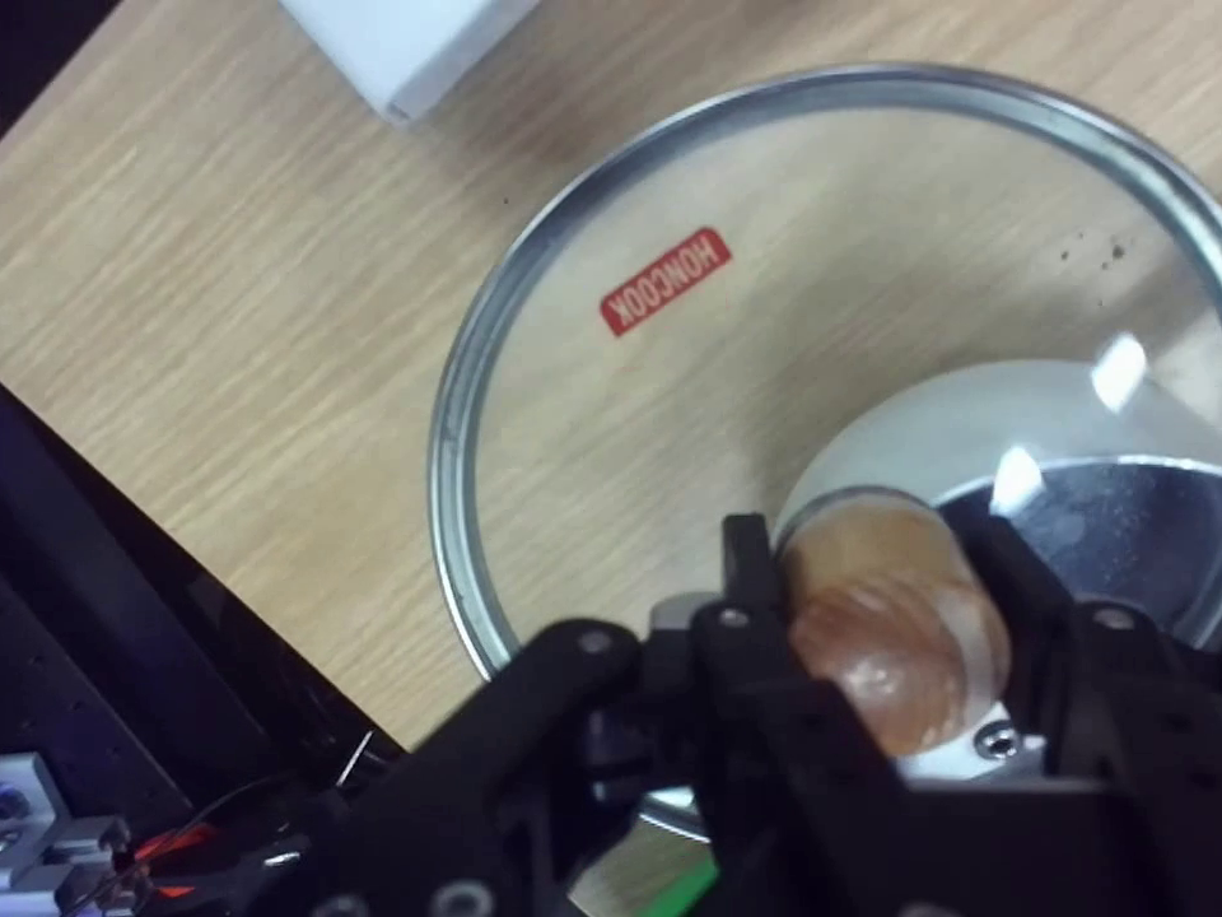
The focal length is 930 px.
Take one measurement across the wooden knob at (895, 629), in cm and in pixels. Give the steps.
Real size ~ 4.3 cm
Edges: (819, 497), (956, 734)
Apparent size = sqrt((956 - 819)**2 + (734 - 497)**2) = 274 px
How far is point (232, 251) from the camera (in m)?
0.293
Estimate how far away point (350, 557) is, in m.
0.334
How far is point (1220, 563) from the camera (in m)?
0.169
